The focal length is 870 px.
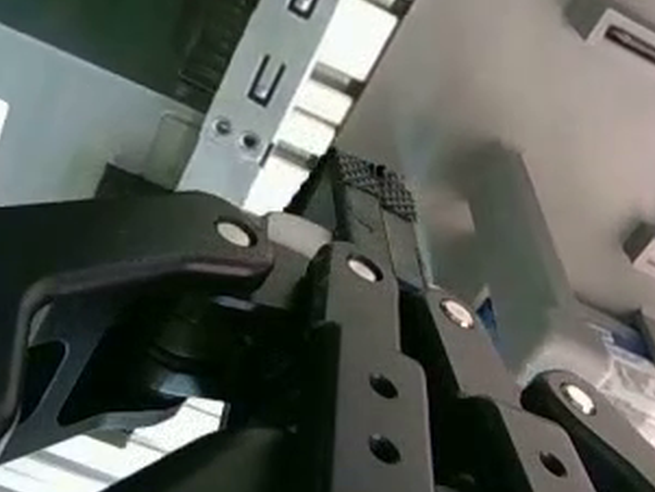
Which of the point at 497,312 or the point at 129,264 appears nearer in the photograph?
the point at 129,264

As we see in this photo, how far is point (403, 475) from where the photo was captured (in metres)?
0.084

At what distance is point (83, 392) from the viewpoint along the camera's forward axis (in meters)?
0.104

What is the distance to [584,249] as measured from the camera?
40.2 cm

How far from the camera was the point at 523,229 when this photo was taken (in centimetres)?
32.6

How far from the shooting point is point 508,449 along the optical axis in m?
0.098

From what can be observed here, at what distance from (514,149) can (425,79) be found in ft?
0.167

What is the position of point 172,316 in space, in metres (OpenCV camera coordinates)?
(-0.019, 0.009, 0.106)

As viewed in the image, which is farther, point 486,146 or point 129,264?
point 486,146

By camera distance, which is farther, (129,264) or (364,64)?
(364,64)

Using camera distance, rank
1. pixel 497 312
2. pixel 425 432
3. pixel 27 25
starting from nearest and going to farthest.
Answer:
1. pixel 425 432
2. pixel 27 25
3. pixel 497 312

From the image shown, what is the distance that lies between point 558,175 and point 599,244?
42mm

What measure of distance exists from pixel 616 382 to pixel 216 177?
23.1 cm

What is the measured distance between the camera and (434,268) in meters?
0.410

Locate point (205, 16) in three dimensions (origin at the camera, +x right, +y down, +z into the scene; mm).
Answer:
(-37, -69, 258)

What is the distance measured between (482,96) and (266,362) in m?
0.275

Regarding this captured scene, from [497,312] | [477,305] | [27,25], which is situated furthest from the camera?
[477,305]

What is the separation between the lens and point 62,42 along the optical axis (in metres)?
0.204

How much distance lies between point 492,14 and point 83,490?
0.350 meters

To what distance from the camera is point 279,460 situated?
90mm

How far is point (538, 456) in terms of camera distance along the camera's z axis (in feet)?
0.322

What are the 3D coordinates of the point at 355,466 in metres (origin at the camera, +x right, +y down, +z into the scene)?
(0.003, 0.021, 0.082)

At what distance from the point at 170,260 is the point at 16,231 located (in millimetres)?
18
